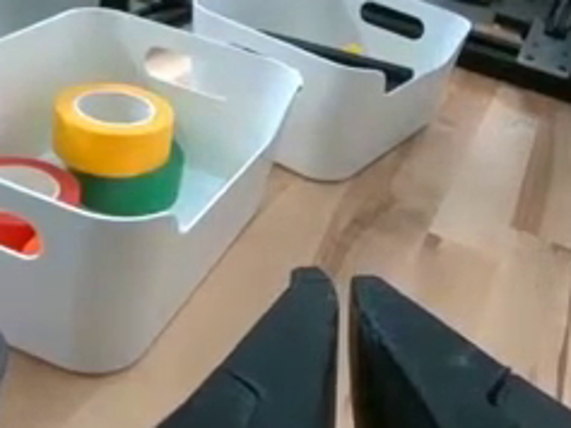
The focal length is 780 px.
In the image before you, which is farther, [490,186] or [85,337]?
[490,186]

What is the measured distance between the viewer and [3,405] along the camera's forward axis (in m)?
0.304

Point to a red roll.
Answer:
(46,181)

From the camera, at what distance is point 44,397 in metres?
0.309

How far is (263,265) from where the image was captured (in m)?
0.411

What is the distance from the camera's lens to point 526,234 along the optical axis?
19.57 inches

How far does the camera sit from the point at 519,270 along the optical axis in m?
0.460

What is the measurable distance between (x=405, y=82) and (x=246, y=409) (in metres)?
0.462

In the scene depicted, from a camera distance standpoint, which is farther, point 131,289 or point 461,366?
point 131,289

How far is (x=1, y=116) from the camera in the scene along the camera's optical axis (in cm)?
39.8

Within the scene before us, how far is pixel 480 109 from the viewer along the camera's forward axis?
2.157 feet

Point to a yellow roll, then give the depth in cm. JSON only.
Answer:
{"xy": [114, 116], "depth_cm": 40.7}

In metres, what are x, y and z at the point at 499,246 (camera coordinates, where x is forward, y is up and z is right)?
(0.479, -0.019, 0.130)

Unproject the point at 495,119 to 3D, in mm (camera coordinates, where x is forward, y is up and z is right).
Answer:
(643, 79, 173)

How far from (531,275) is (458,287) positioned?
5.4 centimetres

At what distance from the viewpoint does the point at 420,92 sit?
1.756ft

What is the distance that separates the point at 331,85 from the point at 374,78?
27 mm

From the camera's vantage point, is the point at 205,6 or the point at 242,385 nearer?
the point at 242,385
